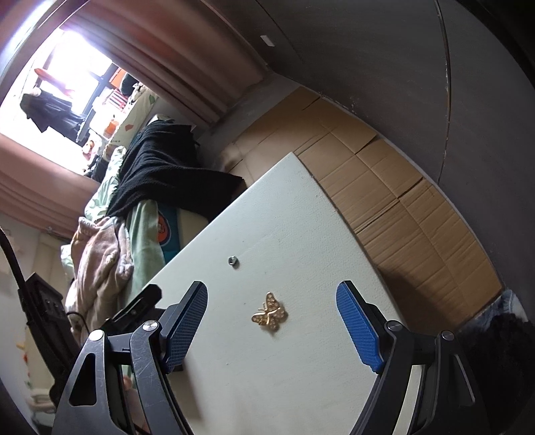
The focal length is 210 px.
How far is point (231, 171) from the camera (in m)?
1.10
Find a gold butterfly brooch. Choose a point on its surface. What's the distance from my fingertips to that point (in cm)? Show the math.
Where the fingertips would meet: pixel (272, 287), depth ≈ 12.9 cm
Gold butterfly brooch: pixel (269, 312), depth ≈ 20.8 cm
Ahead = object depth - fingertip depth = 20.8 - 12.9 = 7.9 cm
Right of the fingertips ≈ -0.2 cm
Down from the fingertips ≈ 5.0 cm
Total distance = √(ahead² + right² + down²) = √(7.9² + (-0.2)² + 5.0²) = 9.4 cm
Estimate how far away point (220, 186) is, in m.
0.91
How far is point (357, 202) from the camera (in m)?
0.64
